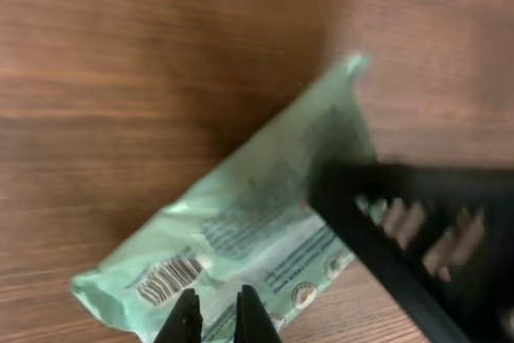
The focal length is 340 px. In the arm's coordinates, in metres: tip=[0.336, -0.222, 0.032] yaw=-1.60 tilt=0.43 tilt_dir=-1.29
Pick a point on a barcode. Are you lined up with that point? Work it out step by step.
Barcode: pixel (171, 276)
Where the gripper would land: (184, 257)
Error right in the image ≈ -0.005 m
Error up in the image ≈ -0.006 m
Image right, in the arm's axes = (cos(yaw), sin(yaw)) = (cos(-1.60), sin(-1.60)) = (-0.029, -1.000)
Image up, in the arm's axes = (-sin(yaw), cos(yaw)) = (1.000, -0.029)
Move = error right × image right + error up × image up = -0.005 × (-0.029, -1.000) + (-0.006) × (1.000, -0.029) = (-0.006, 0.005) m
New position = tip + move = (0.336, -0.222) + (-0.006, 0.005) = (0.330, -0.217) m
Distance to move = √((-0.006)² + 0.005²) = 0.008 m
Lined up (within 0.02 m)? 0.008 < 0.02, so yes
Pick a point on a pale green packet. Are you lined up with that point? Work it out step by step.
Pale green packet: pixel (240, 234)
Where the gripper would land: (184, 257)
Error right in the image ≈ 0.022 m
Error up in the image ≈ 0.007 m
Image right, in the arm's axes = (cos(yaw), sin(yaw)) = (cos(-1.60), sin(-1.60)) = (-0.029, -1.000)
Image up, in the arm's axes = (-sin(yaw), cos(yaw)) = (1.000, -0.029)
Move = error right × image right + error up × image up = 0.022 × (-0.029, -1.000) + 0.007 × (1.000, -0.029) = (0.006, -0.022) m
New position = tip + move = (0.336, -0.222) + (0.006, -0.022) = (0.342, -0.244) m
Distance to move = √(0.006² + (-0.022)²) = 0.023 m
Lined up (within 0.02 m)? 0.023 ≥ 0.02, so no
